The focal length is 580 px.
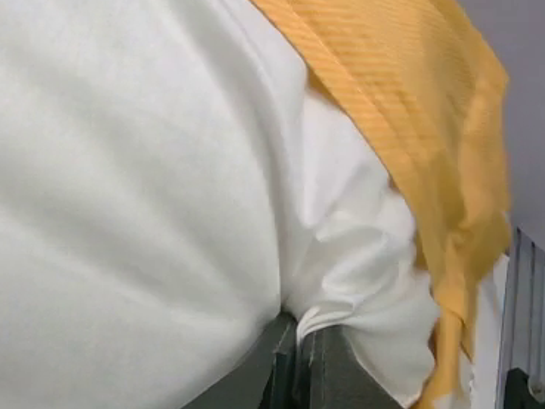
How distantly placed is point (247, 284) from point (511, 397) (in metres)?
0.49

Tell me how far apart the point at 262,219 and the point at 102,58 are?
56 mm

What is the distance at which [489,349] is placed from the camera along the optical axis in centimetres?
56.1

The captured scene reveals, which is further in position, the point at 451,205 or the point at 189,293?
the point at 451,205

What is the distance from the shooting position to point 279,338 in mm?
119

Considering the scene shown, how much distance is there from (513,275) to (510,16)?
288 millimetres

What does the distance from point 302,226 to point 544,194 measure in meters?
0.60

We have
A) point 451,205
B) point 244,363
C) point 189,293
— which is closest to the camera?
point 244,363

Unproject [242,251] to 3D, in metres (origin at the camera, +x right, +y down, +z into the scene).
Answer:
(-0.007, 0.012, 0.147)

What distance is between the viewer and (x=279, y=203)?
0.497 feet

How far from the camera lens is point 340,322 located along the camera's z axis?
0.14 meters

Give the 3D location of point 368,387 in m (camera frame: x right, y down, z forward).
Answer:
(0.015, 0.029, 0.090)

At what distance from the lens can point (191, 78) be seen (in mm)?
155

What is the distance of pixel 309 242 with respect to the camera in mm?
147

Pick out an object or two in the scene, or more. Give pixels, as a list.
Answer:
- pillowcase [402,40]
- white pillow [48,188]

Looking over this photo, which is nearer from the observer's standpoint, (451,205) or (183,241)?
(183,241)

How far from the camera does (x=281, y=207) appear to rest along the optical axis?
15.1 centimetres

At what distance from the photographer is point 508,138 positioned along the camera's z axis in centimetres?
63.3
